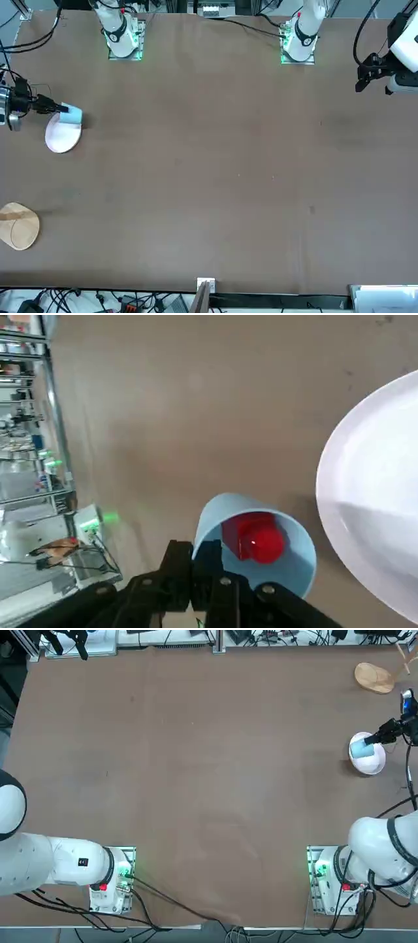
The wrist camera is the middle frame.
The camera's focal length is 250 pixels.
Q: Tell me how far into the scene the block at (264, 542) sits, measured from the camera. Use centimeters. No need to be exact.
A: I'd say 17 centimeters.
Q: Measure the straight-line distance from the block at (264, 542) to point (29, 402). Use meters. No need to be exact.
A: Roughly 4.37 meters in a straight line.
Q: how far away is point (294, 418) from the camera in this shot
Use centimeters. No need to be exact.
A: Looks like 26 centimeters.
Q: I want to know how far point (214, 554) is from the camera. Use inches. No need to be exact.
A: Maybe 5 inches.
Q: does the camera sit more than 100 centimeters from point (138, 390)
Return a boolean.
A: False
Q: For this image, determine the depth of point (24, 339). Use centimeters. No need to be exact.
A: 160 centimeters or so.
